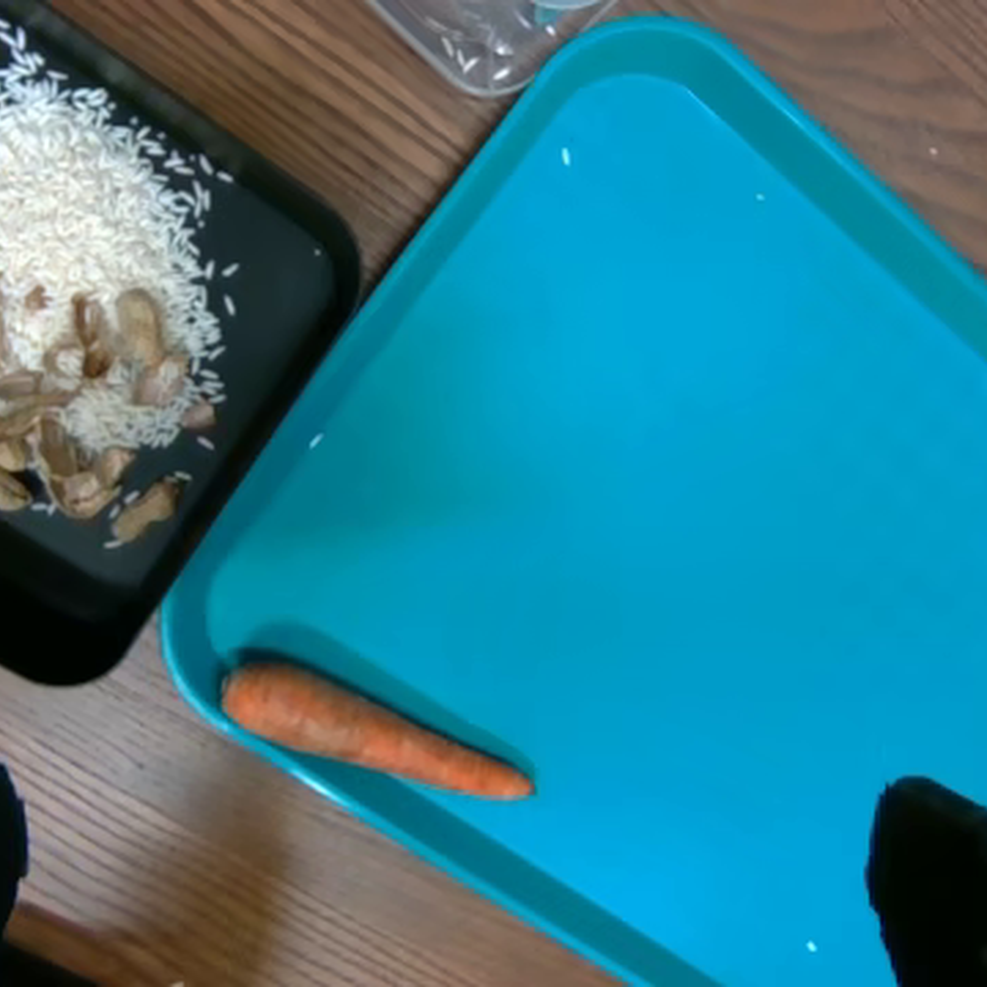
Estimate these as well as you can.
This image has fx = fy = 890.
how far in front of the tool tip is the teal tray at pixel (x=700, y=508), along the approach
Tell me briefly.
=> 23.6 cm along the approach axis.
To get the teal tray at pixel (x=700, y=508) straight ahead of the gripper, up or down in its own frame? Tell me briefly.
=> Move down.
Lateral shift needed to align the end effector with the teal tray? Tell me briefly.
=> 9.7 cm to the right.
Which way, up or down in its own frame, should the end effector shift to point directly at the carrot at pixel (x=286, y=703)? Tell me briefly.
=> It's down in the gripper's frame.
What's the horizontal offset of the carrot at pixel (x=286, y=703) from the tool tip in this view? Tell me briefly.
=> That's 5.8 cm to the left.
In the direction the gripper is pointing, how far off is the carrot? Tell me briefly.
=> That'd be 18.2 cm.
